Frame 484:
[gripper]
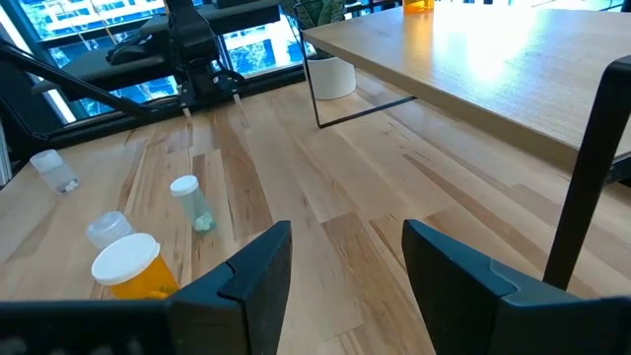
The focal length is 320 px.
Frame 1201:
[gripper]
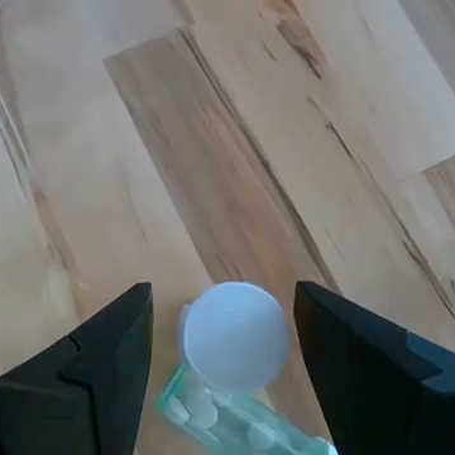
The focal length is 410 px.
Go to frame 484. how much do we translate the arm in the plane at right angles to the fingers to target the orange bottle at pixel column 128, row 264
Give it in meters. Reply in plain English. Roughly 0.150 meters left and 0.084 meters down.
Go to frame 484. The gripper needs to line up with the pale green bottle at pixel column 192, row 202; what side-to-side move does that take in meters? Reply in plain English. Maybe 0.139 meters left.
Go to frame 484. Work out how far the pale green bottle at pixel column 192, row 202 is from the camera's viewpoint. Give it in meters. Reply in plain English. 0.321 meters or so.
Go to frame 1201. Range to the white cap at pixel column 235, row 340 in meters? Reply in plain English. Maybe 0.103 meters.
